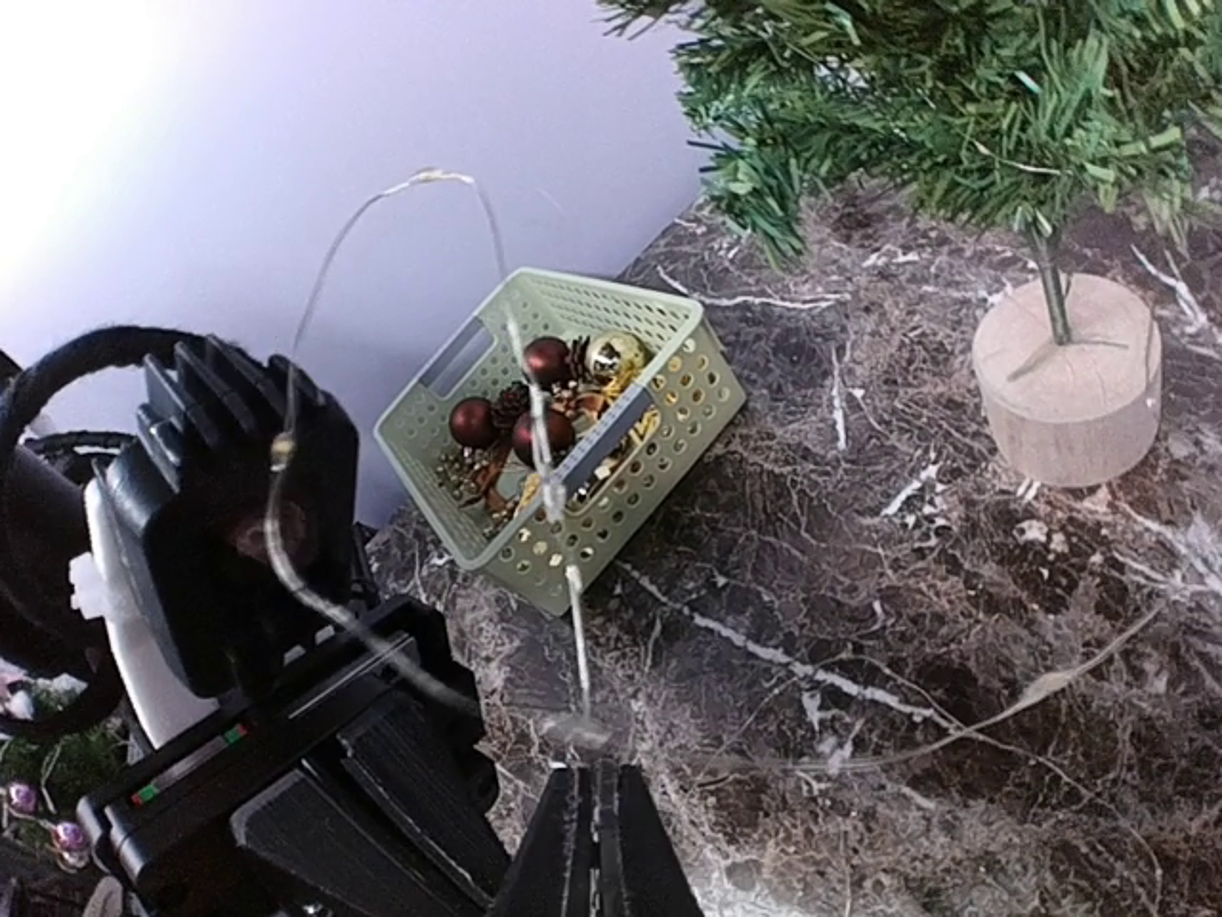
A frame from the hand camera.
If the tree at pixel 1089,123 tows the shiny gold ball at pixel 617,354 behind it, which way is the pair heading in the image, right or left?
right
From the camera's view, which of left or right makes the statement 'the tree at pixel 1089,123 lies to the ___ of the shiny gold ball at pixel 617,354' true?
right
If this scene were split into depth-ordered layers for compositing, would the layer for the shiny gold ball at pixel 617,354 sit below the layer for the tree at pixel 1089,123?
yes
